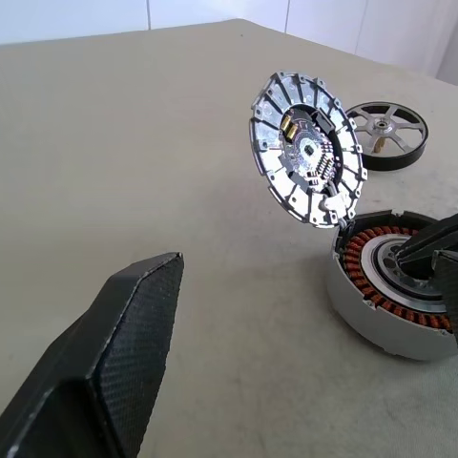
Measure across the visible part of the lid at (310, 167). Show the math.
True span ≈ 8.1 cm
Endpoints: (285, 72), (327, 227)
Span in the image = √((327 − 285)² + (227 − 72)²) = 161 px
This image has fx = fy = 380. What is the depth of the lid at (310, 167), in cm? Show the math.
Depth = focal length × true span ÷ span in the image = 380 × 8.1 ÷ 161 = 19.1 cm
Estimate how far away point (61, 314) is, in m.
0.175
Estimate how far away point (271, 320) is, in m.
0.190
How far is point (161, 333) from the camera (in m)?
0.084
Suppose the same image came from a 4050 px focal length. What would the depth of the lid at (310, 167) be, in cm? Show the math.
Depth = focal length × true span ÷ span in the image = 4050 × 8.1 ÷ 161 = 203.8 cm
